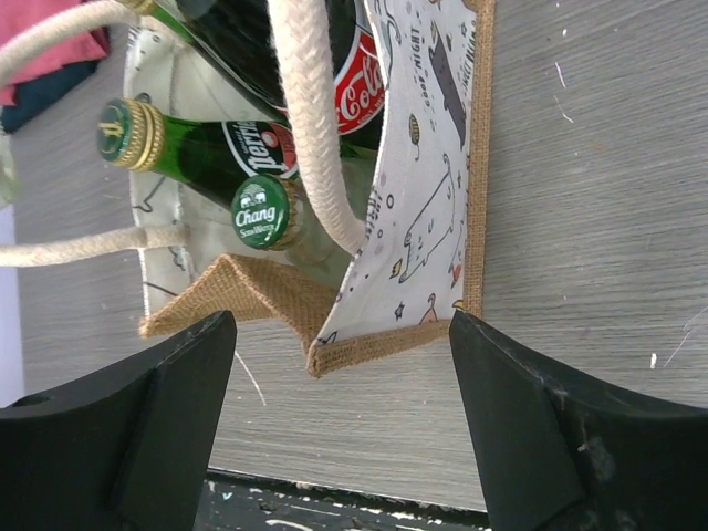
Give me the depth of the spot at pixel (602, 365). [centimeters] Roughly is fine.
25 centimeters.
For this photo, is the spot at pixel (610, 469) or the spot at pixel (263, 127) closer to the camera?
Closer: the spot at pixel (610, 469)
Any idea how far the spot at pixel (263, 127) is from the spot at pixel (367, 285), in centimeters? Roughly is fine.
Roughly 11 centimeters.
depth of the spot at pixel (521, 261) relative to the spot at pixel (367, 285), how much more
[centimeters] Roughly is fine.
The spot at pixel (521, 261) sits 10 centimeters further back.
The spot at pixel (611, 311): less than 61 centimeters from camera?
yes
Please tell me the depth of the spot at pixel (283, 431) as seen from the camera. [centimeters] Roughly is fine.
The camera is 37 centimeters from the spot at pixel (283, 431).
